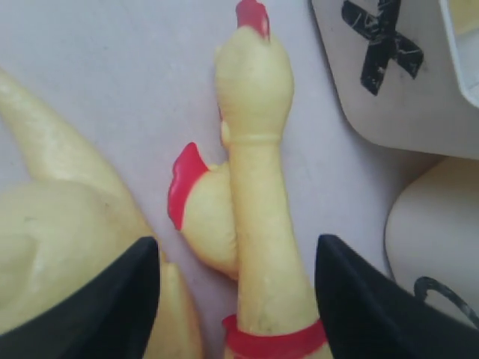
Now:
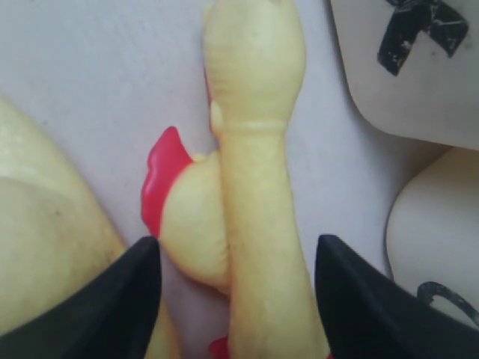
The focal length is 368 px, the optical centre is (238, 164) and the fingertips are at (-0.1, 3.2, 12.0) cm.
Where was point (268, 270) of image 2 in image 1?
[267, 252]
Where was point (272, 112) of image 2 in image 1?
[267, 127]
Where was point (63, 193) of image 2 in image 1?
[109, 192]
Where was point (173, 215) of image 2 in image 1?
[192, 211]
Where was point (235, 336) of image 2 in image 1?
[242, 307]
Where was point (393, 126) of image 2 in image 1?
[381, 139]
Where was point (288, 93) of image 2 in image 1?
[279, 112]
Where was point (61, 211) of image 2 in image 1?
[109, 204]
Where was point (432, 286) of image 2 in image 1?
[425, 280]
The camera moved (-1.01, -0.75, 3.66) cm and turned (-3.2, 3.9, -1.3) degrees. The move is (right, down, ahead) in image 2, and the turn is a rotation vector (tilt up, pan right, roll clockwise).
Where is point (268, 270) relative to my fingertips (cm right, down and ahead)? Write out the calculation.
In image 1: (267, 252)
Lens distortion: small
With the camera's turn undone = (267, 252) rotated by (3.2, -3.9, 1.3) degrees = (240, 231)
Shift in y = 231 - 270 = -39 px
Pixels from centre = 231 - 164 = 67 px
Depth = (focal length * move down - pixels from centre * move ahead) / shift = (368 * (-0.75) - 67 * 3.66) / (-39) = (-276 - 245.22) / (-39) = -521.22 / (-39) = 13.4 cm
Right of the camera = (x - centre x) * depth / focal length = (268 - 238) * 13.4 / 368 = 1.1 cm
Down from the camera = (y - centre y) * depth / focal length = (270 - 164) * 13.4 / 368 = 3.9 cm
From the fingertips = (right, down, depth) - fingertips = (1.1, 3.9, 13.4) - (-0.1, 3.2, 12.0) = (1.2, 0.7, 1.4) cm
Between the fingers? maybe
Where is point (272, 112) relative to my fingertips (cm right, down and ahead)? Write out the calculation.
In image 1: (267, 127)
Lens distortion: small
With the camera's turn undone = (267, 127) rotated by (3.2, -3.9, 1.3) degrees = (243, 107)
Shift in x = 243 - 272 = -29 px
Pixels from centre = 243 - 238 = 5 px
Depth = (focal length * move right - pixels from centre * move ahead) / shift = (368 * (-1.01) - 5 * 3.66) / (-29) = (-371.68 - 18.3) / (-29) = -389.98 / (-29) = 13.4 cm
Right of the camera = (x - centre x) * depth / focal length = (272 - 238) * 13.4 / 368 = 1.2 cm
Down from the camera = (y - centre y) * depth / focal length = (112 - 164) * 13.4 / 368 = -1.9 cm
From the fingertips = (right, down, depth) - fingertips = (1.2, -1.9, 13.4) - (-0.1, 3.2, 12.0) = (1.3, -5.1, 1.4) cm
Between the fingers? no
